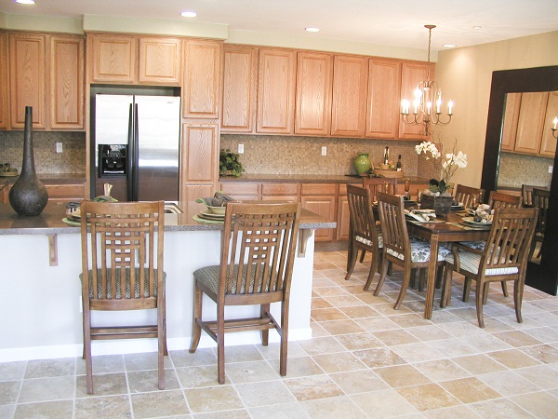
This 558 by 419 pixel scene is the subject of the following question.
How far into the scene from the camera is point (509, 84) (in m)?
5.83

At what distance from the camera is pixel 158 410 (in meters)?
2.83

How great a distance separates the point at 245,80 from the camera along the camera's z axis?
6270mm

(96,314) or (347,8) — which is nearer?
(96,314)

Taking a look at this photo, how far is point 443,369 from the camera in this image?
3486 mm

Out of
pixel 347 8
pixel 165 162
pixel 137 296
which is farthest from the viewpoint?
pixel 165 162

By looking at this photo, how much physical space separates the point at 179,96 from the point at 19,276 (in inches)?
119

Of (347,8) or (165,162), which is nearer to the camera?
(347,8)

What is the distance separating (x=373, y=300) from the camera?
4789 mm

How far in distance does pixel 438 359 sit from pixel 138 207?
2144mm

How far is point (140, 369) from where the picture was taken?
129 inches

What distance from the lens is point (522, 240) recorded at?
14.3ft

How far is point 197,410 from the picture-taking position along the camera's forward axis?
2852 millimetres

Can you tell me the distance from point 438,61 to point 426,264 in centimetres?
344

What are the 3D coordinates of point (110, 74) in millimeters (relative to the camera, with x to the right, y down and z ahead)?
(-1687, -1353, 5633)

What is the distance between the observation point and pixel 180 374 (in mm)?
3236

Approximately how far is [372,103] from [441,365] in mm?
3951

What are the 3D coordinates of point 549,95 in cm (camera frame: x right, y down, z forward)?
(255, -107, 531)

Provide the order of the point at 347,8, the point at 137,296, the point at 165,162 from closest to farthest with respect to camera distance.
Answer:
the point at 137,296 → the point at 347,8 → the point at 165,162

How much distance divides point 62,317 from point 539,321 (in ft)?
11.6

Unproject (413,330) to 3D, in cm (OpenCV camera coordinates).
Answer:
(99, 88, 413)

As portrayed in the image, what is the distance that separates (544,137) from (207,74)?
11.0 ft
